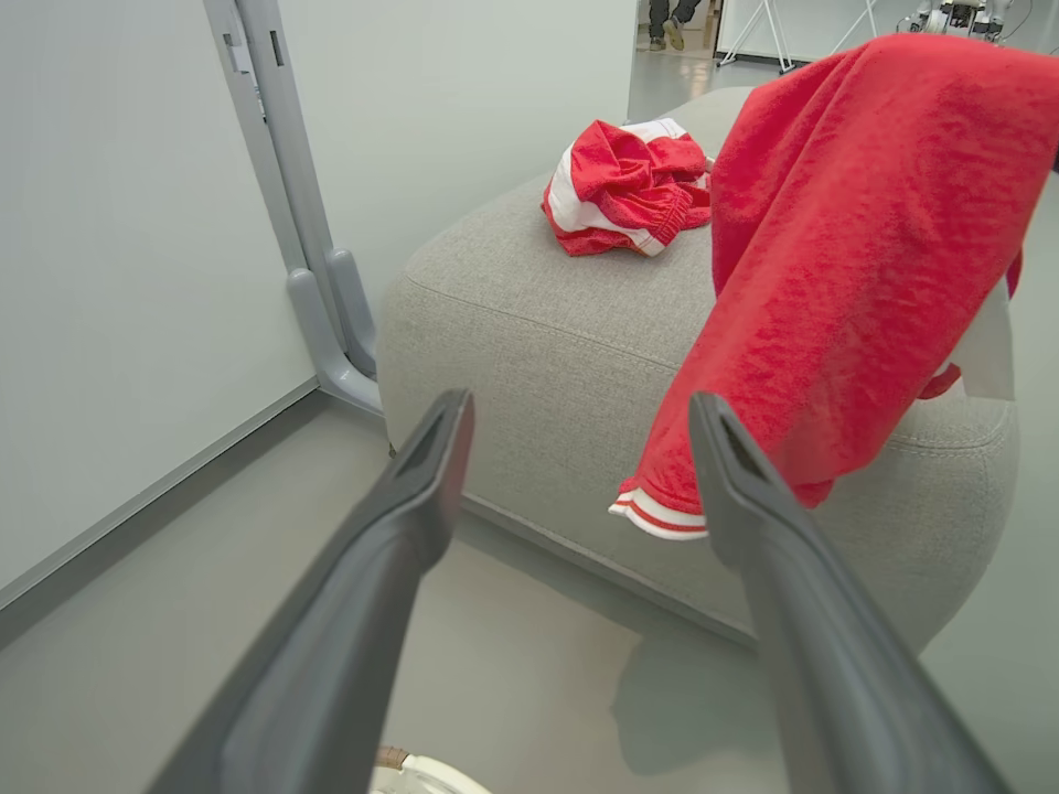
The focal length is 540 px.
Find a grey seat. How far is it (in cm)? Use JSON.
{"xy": [560, 332], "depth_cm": 43.3}
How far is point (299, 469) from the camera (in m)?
0.731
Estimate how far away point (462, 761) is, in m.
0.468
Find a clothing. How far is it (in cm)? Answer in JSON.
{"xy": [624, 194], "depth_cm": 44.6}
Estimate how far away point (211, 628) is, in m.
0.552
